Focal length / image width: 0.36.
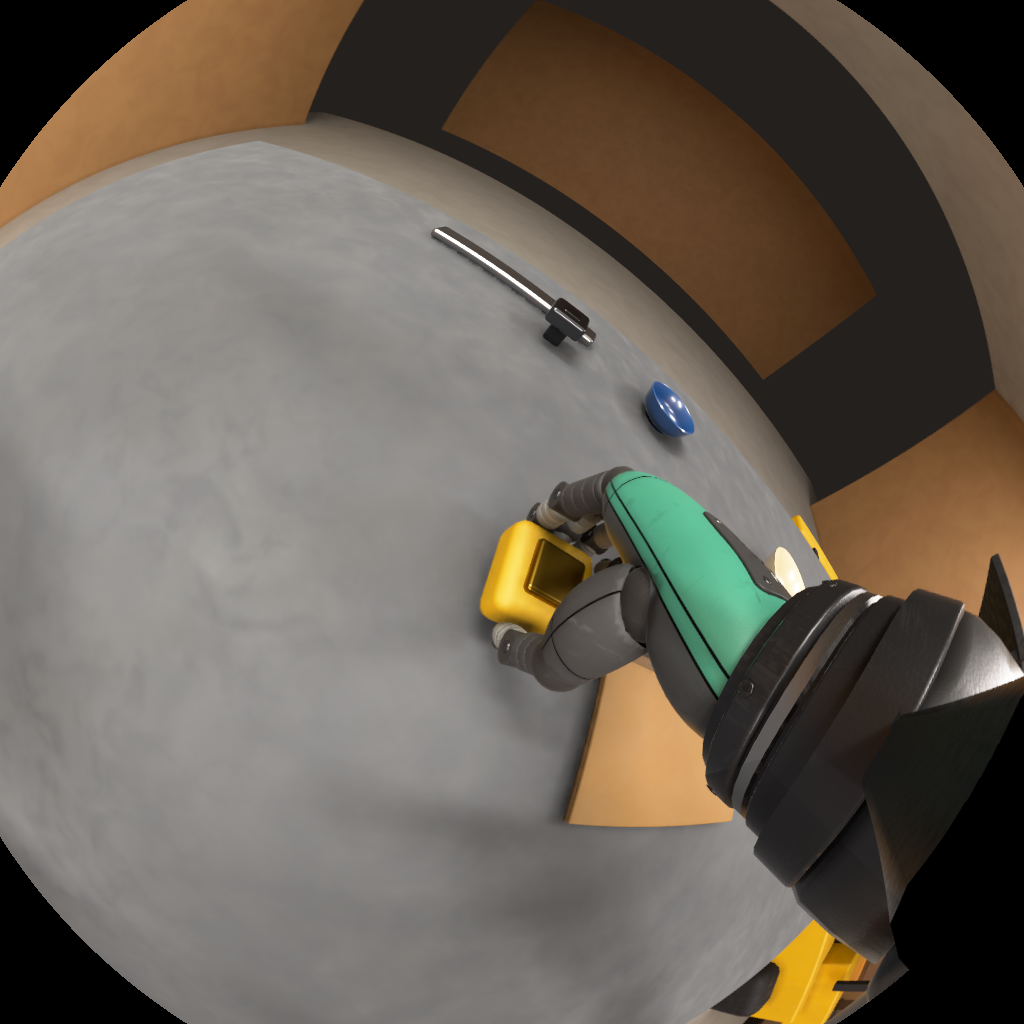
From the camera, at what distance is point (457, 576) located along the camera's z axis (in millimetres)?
207

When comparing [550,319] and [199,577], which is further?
[550,319]

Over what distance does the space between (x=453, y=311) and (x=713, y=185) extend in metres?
9.375

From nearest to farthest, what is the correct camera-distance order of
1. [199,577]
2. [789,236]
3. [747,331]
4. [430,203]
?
[199,577] → [430,203] → [789,236] → [747,331]

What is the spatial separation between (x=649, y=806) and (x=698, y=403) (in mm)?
3642

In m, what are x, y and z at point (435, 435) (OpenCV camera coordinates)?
(-0.052, -0.052, 0.242)

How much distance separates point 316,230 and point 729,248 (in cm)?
955.6

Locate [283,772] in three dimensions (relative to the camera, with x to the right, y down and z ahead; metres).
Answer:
(-0.105, 0.119, 0.114)

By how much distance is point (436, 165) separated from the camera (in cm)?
307.9

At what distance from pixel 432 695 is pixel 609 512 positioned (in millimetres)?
130

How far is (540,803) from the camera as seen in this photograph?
6.58 inches

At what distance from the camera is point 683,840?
19.6cm

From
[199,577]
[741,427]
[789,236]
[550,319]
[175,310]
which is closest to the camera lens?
[199,577]

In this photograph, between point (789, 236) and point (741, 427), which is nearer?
point (741, 427)

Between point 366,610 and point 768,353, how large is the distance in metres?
10.774

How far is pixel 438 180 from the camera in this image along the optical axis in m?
2.758

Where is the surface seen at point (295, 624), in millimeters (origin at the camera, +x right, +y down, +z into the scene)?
(-104, 54, 149)

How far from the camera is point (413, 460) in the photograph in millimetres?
224

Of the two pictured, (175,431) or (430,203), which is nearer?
(175,431)

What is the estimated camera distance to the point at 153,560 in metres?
0.117

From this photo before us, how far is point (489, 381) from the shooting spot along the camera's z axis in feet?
0.970

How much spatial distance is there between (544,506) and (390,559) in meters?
0.088

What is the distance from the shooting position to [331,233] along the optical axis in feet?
0.921
